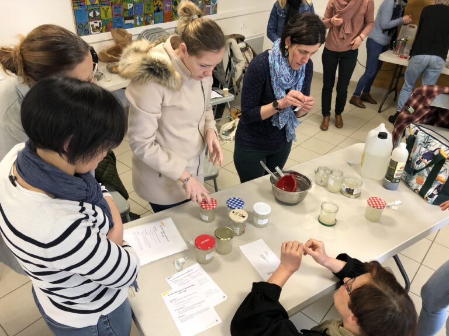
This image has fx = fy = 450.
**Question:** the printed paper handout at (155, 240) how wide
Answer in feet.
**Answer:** Roughly 0.6 ft

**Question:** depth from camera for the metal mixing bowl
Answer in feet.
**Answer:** Roughly 7.4 ft

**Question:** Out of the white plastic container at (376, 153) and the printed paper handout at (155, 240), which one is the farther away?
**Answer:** The white plastic container

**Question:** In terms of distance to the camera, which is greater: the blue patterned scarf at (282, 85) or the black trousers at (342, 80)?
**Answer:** The black trousers

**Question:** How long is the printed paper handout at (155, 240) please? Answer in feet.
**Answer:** Roughly 0.9 ft

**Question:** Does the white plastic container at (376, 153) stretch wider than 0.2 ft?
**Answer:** Yep

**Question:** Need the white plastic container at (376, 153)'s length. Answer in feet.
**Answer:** Roughly 1.0 ft

